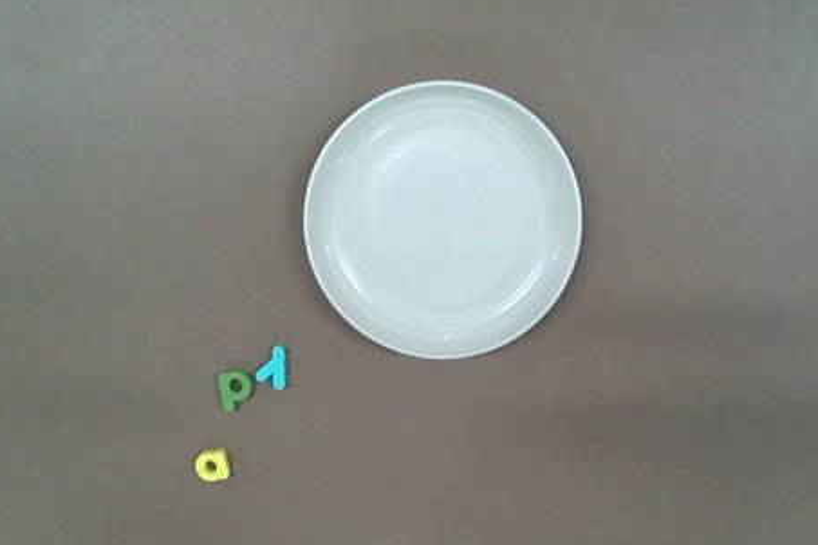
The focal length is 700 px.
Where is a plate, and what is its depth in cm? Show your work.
Pixel: (441, 204)
Edges: (304, 220), (580, 220)
Apparent span = 580 - 304 = 276 px
Physical span ≈ 19.7 cm
Distance = focal length · physical span / apparent span = 700 · 19.7 / 276 = 50.0 cm
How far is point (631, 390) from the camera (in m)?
0.560
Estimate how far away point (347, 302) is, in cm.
51.7
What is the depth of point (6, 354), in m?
0.542
